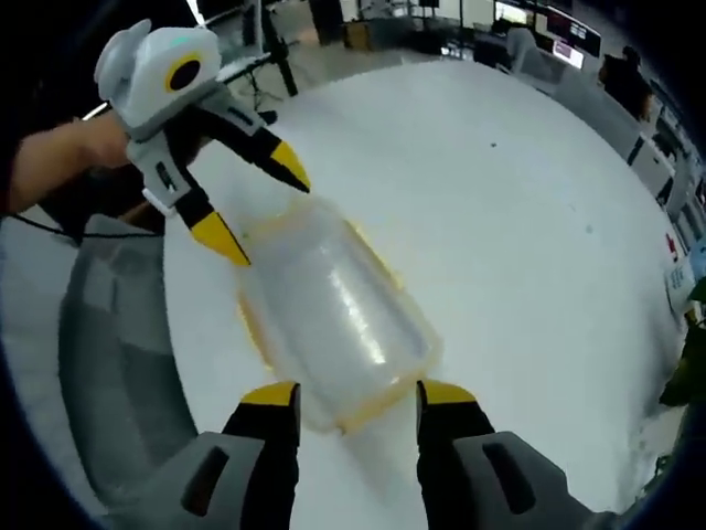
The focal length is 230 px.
<question>What's the range from the camera to the surface at (320, 255)?
A) 258 mm
B) 140 mm
C) 475 mm</question>
<answer>A</answer>
<question>What's the range from the camera to the surface at (332, 403)?
A) 381 mm
B) 190 mm
C) 94 mm</question>
<answer>B</answer>
<question>What's the range from the camera to the surface at (193, 157)?
A) 150 mm
B) 259 mm</question>
<answer>A</answer>
<question>What's the range from the camera to the surface at (263, 266)?
A) 519 mm
B) 263 mm</question>
<answer>B</answer>
<question>What's the range from the camera to the surface at (290, 361)?
A) 425 mm
B) 212 mm</question>
<answer>B</answer>
<question>What's the range from the camera to the surface at (496, 384)?
A) 367 mm
B) 173 mm</question>
<answer>B</answer>
<question>Is the surface at (477, 353) less than 100 mm out from the lens?
A) No
B) Yes</question>
<answer>A</answer>
